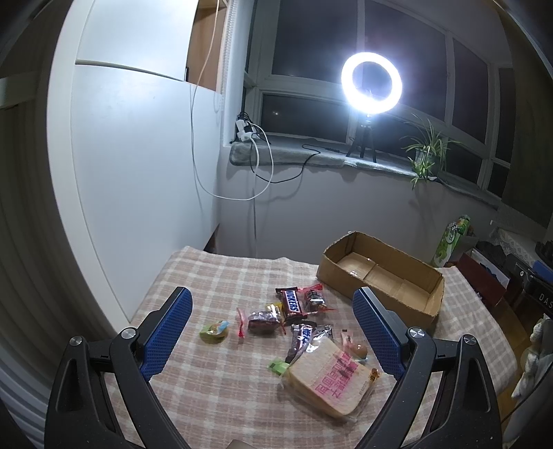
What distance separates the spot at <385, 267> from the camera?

46.8 centimetres

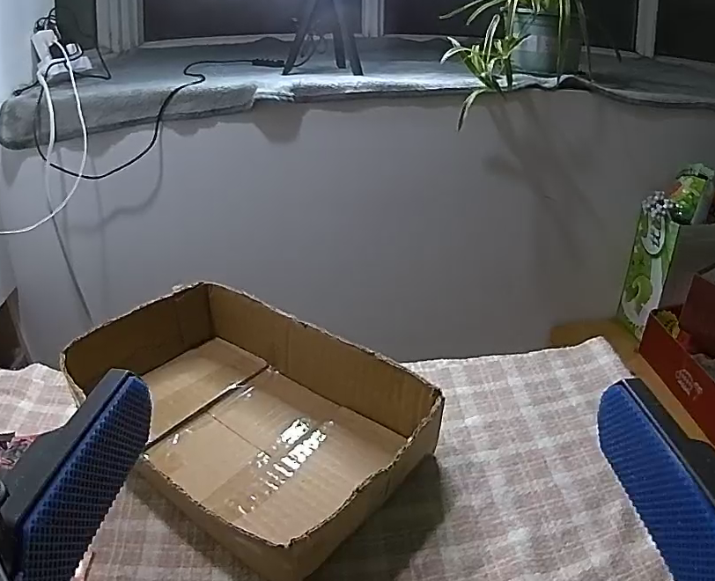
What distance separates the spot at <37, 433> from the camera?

38.8 centimetres

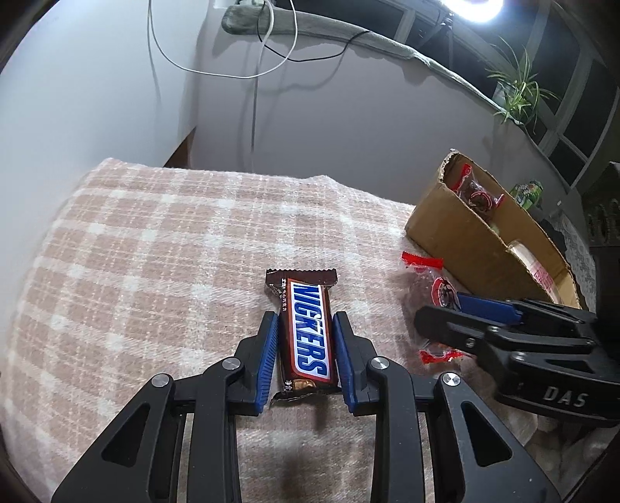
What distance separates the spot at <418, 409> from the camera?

6.5 centimetres

